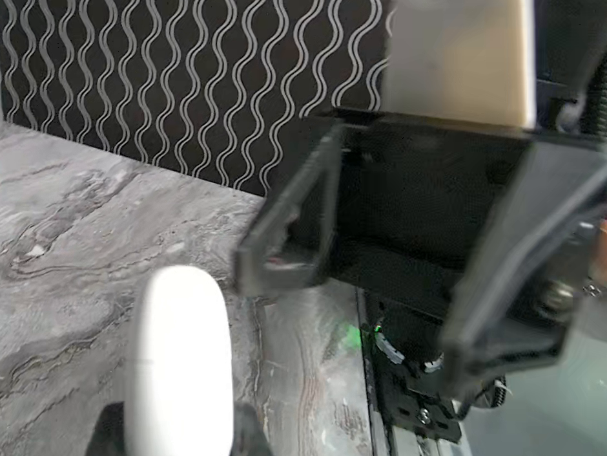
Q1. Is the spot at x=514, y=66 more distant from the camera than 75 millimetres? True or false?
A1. True

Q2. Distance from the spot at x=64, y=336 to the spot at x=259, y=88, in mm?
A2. Somewhere around 477 millimetres.

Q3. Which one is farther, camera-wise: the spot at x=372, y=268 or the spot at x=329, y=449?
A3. The spot at x=329, y=449 sits farther back.

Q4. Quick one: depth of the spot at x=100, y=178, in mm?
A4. 648 millimetres or so.

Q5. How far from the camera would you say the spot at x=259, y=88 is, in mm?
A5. Depth: 713 millimetres.

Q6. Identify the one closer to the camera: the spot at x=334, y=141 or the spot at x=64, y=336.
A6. The spot at x=334, y=141.

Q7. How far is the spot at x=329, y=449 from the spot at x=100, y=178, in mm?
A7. roughly 488 millimetres

